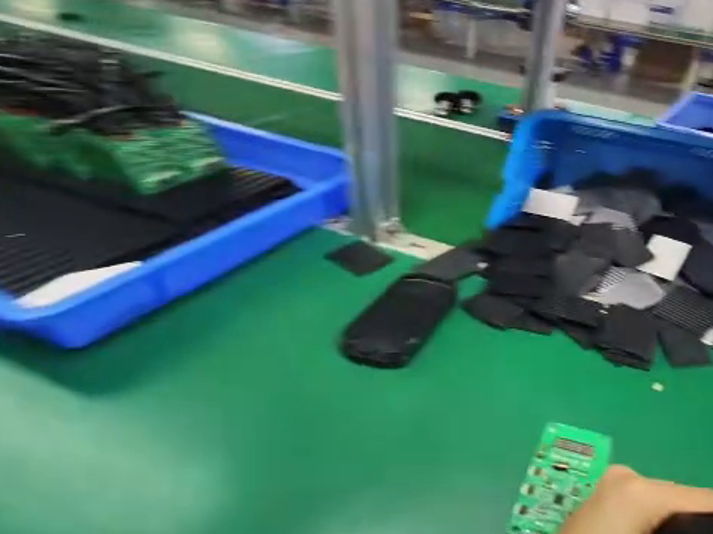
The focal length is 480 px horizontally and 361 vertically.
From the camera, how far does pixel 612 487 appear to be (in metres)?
0.289

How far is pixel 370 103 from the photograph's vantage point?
0.499 metres

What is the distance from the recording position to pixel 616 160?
0.587m

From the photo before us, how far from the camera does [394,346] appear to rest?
0.498 metres

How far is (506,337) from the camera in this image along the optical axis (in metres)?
0.508

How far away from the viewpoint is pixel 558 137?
0.622 meters

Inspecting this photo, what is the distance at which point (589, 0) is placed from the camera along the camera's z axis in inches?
116.26

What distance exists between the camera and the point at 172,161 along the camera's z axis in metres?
0.733
